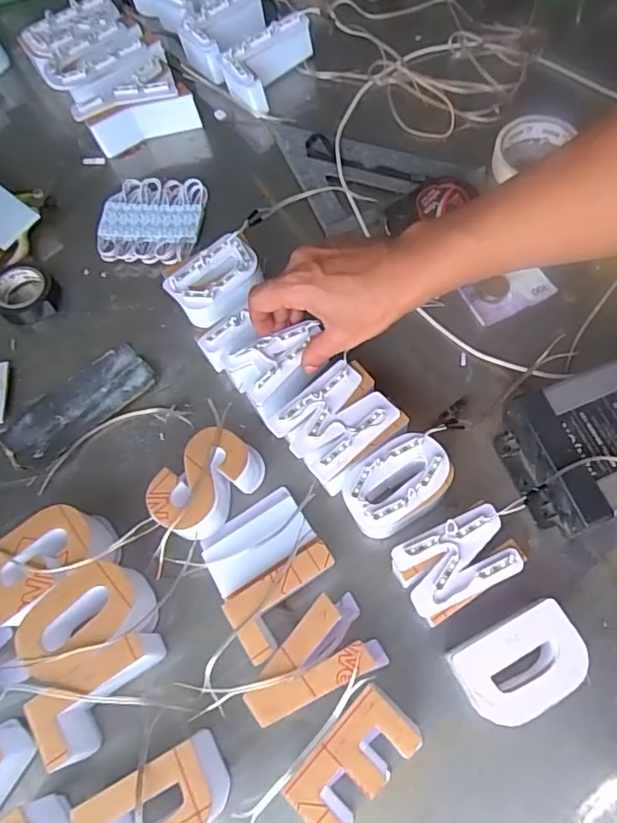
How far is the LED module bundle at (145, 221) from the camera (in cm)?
57.5
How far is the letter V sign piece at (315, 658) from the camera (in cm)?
39.6
